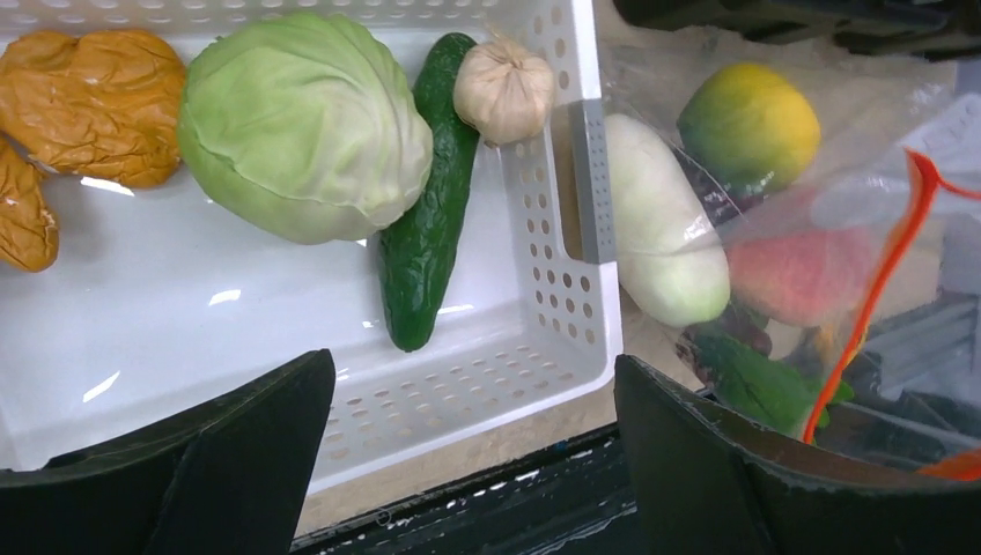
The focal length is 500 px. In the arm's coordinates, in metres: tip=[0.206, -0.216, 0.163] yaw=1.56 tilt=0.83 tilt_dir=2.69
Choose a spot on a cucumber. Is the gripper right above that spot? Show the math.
Cucumber: pixel (417, 242)
Going straight down, the gripper lands at: (370, 294)
Gap right in the picture ≈ 0.017 m
Gap up in the picture ≈ 0.031 m
Picture right, in the arm's axes = (cos(yaw), sin(yaw)) = (cos(1.56), sin(1.56)) = (0.011, 1.000)
Picture up, in the arm's axes = (-sin(yaw), cos(yaw)) = (-1.000, 0.011)
Move = gap right × picture right + gap up × picture up = 0.017 × (0.011, 1.000) + 0.031 × (-1.000, 0.011) = (-0.031, 0.017) m
Target = tip + move = (0.206, -0.216) + (-0.031, 0.017) = (0.175, -0.199) m
Length of the move = √((-0.031)² + 0.017²) = 0.035 m
Lined up (within 0.02 m)? 0.035 ≥ 0.02, so no
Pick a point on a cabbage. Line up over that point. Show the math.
Cabbage: pixel (304, 135)
Going straight down, the gripper lands at: (370, 294)
Gap right in the picture ≈ -0.041 m
Gap up in the picture ≈ 0.071 m
Picture right, in the arm's axes = (cos(yaw), sin(yaw)) = (cos(1.56), sin(1.56)) = (0.011, 1.000)
Picture up, in the arm's axes = (-sin(yaw), cos(yaw)) = (-1.000, 0.011)
Move = gap right × picture right + gap up × picture up = -0.041 × (0.011, 1.000) + 0.071 × (-1.000, 0.011) = (-0.071, -0.040) m
Target = tip + move = (0.206, -0.216) + (-0.071, -0.040) = (0.135, -0.256) m
Length of the move = √((-0.071)² + (-0.040)²) = 0.081 m
Already lined up (within 0.02 m)? 0.081 ≥ 0.02, so no
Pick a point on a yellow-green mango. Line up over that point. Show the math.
Yellow-green mango: pixel (747, 121)
Going straight down, the gripper lands at: (370, 294)
Gap right in the picture ≈ 0.186 m
Gap up in the picture ≈ 0.097 m
Picture right, in the arm's axes = (cos(yaw), sin(yaw)) = (cos(1.56), sin(1.56)) = (0.011, 1.000)
Picture up, in the arm's axes = (-sin(yaw), cos(yaw)) = (-1.000, 0.011)
Move = gap right × picture right + gap up × picture up = 0.186 × (0.011, 1.000) + 0.097 × (-1.000, 0.011) = (-0.095, 0.187) m
Target = tip + move = (0.206, -0.216) + (-0.095, 0.187) = (0.111, -0.029) m
Length of the move = √((-0.095)² + 0.187²) = 0.210 m
Already lined up (within 0.02 m)? 0.210 ≥ 0.02, so no
